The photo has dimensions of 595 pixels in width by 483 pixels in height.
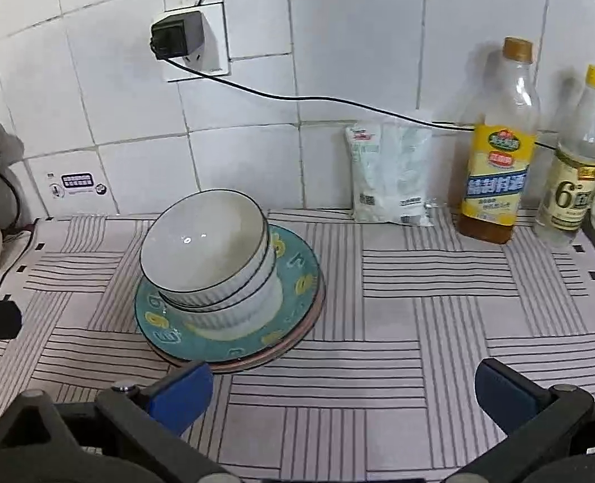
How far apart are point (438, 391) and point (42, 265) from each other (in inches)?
22.33

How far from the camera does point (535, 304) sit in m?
0.43

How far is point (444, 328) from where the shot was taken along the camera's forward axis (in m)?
0.42

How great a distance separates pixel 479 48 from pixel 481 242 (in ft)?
0.83

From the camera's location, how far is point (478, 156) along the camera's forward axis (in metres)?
0.46

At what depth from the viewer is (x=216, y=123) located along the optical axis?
534 mm

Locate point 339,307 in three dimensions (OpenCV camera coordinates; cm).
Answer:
(4.5, 7.2, 45.2)

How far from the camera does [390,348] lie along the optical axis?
0.41m

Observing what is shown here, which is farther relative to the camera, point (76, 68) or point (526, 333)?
point (76, 68)

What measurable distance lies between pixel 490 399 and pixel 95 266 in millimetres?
554

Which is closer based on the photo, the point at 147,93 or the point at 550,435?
the point at 550,435

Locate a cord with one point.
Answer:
[320, 98]

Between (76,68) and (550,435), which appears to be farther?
(76,68)

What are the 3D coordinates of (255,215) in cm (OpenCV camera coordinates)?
(-3.8, -2.4, 37.7)

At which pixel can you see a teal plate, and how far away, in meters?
[301,274], 0.446 meters

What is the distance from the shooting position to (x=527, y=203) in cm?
55.8

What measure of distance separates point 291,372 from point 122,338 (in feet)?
0.67

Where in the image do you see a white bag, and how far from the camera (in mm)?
[393,173], 498 mm

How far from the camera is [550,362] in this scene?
0.36 m

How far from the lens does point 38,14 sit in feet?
1.42
